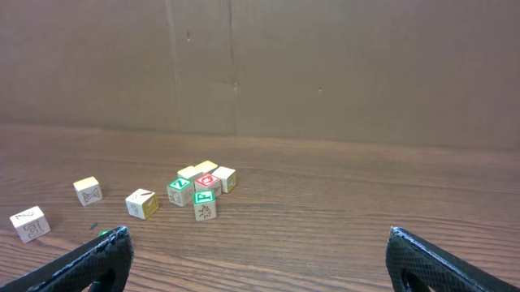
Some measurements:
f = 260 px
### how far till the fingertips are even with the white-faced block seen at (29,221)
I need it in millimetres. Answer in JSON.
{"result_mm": 194}

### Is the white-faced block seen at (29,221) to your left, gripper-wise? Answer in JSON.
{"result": true}

